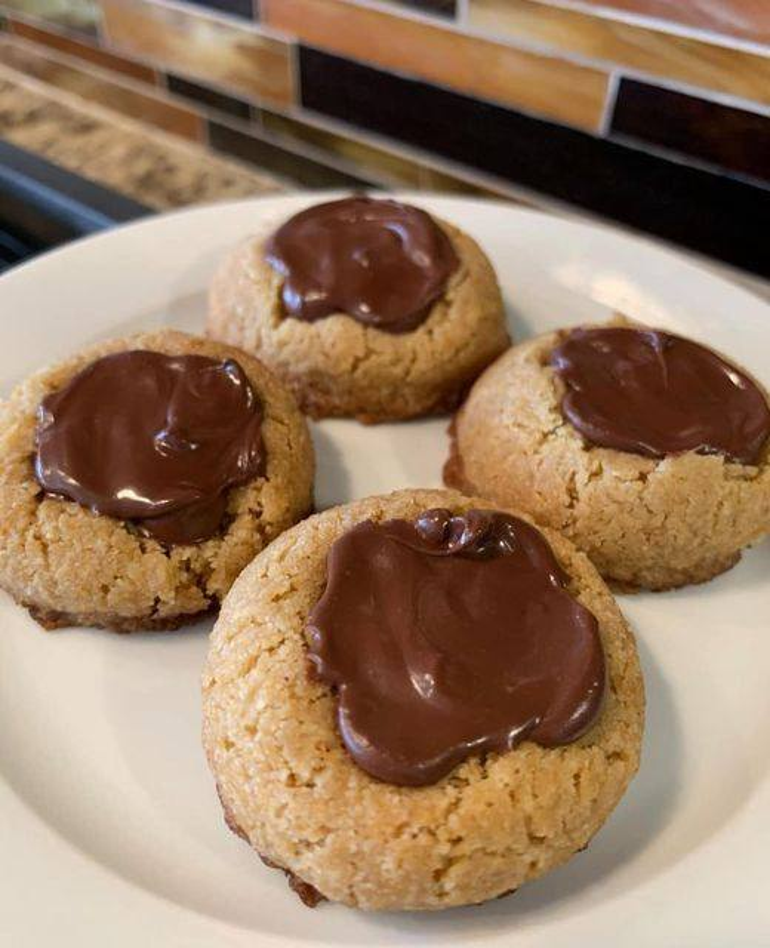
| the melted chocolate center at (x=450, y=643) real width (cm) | 3 |
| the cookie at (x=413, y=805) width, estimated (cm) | 5 |
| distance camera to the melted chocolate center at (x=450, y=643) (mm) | 153 |
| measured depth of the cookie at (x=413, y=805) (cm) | 15 |
